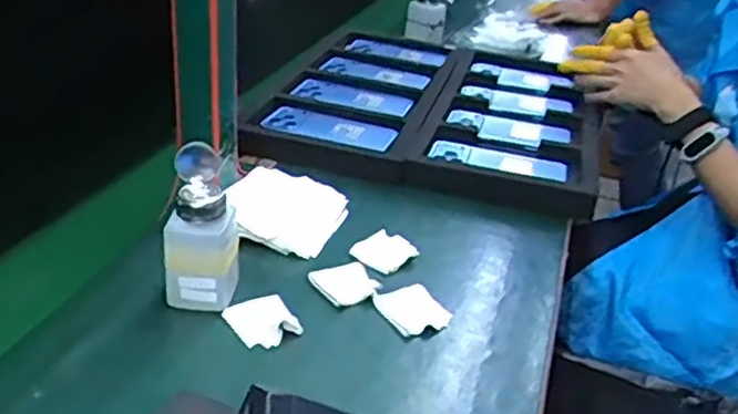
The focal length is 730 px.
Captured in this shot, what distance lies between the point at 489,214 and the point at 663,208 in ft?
1.164

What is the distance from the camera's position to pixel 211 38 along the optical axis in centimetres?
65.1

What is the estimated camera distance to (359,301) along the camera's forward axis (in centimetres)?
63.2

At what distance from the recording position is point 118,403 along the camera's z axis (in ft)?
1.722

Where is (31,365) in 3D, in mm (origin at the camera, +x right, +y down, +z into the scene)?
(-253, 119, 547)

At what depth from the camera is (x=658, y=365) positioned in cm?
92.0

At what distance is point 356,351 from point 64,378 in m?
0.219

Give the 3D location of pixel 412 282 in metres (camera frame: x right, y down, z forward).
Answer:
(0.040, 0.069, 0.660)

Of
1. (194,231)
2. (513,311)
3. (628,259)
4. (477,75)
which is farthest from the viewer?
(477,75)

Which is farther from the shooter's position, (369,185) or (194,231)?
(369,185)

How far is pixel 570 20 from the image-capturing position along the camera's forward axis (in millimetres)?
1404

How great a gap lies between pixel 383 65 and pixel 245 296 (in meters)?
0.538

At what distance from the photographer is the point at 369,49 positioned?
113.1 cm

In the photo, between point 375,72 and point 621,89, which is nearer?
point 621,89

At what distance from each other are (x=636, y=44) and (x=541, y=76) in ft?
0.729

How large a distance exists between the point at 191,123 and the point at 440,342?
0.314 meters

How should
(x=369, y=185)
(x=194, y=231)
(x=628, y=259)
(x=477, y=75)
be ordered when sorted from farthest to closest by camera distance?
1. (x=477, y=75)
2. (x=628, y=259)
3. (x=369, y=185)
4. (x=194, y=231)

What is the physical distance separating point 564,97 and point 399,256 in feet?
1.412

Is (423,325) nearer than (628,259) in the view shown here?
Yes

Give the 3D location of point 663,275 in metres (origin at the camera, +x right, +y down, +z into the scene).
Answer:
(0.376, 0.087, 0.932)

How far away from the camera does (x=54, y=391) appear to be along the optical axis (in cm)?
52.5

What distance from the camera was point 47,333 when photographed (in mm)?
583

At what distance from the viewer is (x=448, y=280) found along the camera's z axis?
0.673 meters
